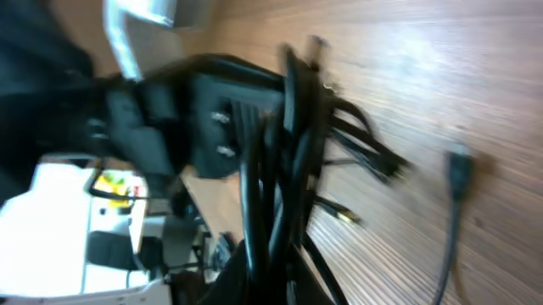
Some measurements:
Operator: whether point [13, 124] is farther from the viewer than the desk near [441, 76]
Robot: Nope.
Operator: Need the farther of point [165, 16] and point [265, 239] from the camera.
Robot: point [165, 16]
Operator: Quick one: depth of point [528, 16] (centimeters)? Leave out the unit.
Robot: 21.8
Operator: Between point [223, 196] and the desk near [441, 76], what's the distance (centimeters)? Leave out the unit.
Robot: 50.9
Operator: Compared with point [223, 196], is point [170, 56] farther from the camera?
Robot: Nope.
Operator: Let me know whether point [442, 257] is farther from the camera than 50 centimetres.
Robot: Nope.
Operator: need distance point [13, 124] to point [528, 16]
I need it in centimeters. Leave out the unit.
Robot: 37.8
